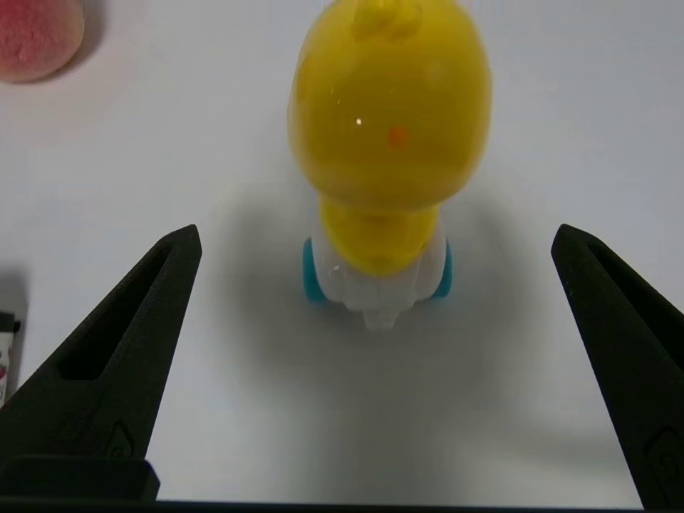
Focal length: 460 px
Operator: Guess how far the point at (683, 108) is from the lens. Report lengths in metres.
Robot: around 0.224 m
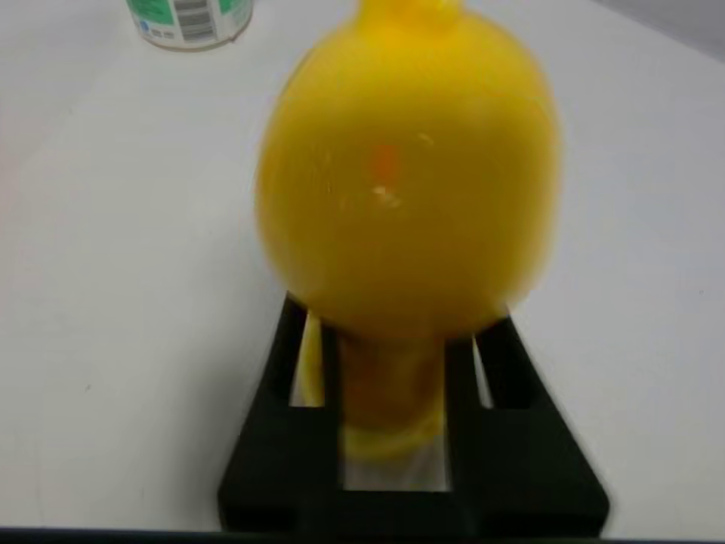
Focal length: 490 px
Operator: Guess how far the point at (711, 198) is from the lens. Report lengths in metres.
Robot: around 0.221 m
